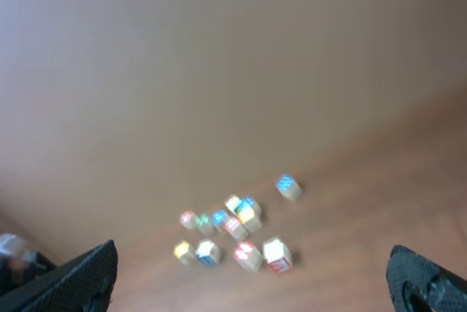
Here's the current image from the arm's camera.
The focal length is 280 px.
If the blue-faced cube located at (286,185) were picked up and set down at the cream cube located at (184,254), which way would it have moved across the image: left or right?

left

Horizontal position check: is the cream cube located at (184,254) right or left of the red-faced cube located at (277,252) in the image?

left

Does the red-faced cube located at (277,252) measure narrower than 5 cm? Yes or no?

yes

